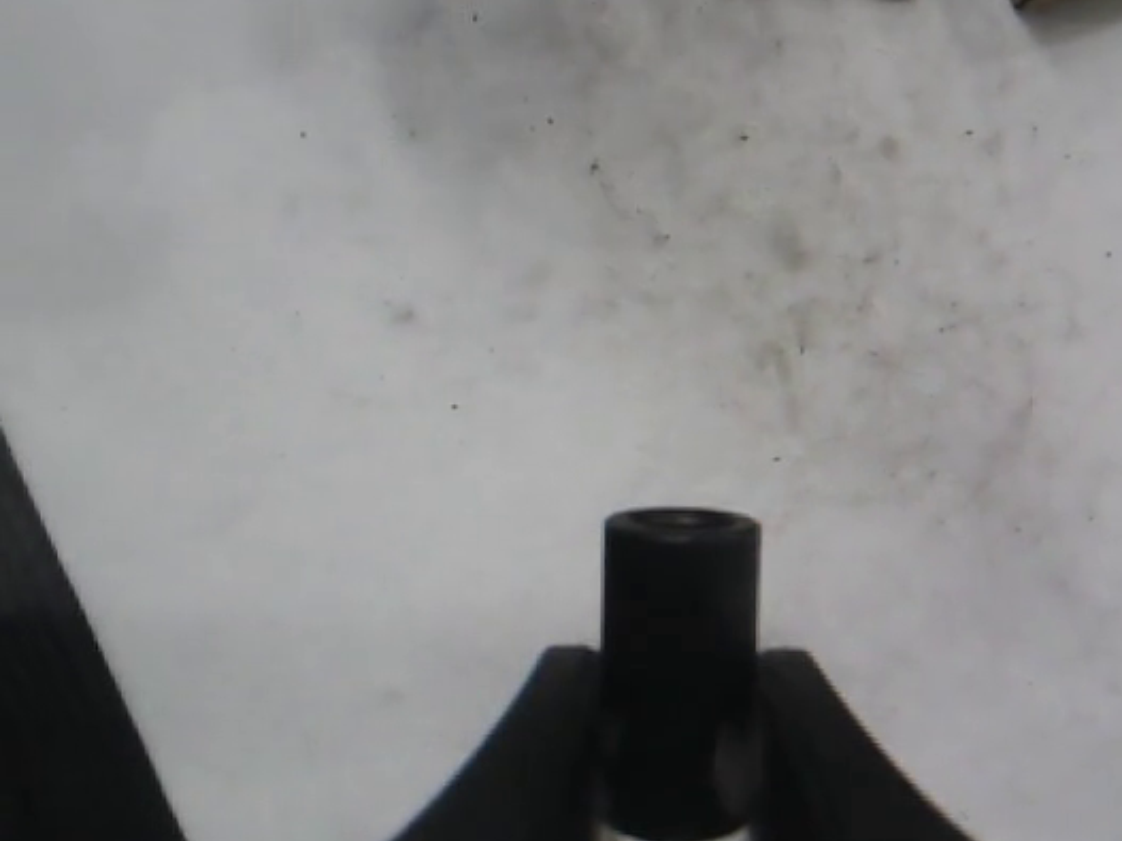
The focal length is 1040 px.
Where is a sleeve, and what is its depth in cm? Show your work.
Location: (682, 631)
Edge pixels: (601, 675), (757, 676)
Span in the image = √((757 − 601)² + (676 − 675)²) = 156 px
Physical span ≈ 1.7 cm
Distance from the camera = focal length × physical span ÷ span in the image = 1040 × 1.7 ÷ 156 = 11.3 cm
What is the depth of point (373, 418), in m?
0.336
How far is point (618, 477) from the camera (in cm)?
34.7
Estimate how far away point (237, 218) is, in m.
0.334
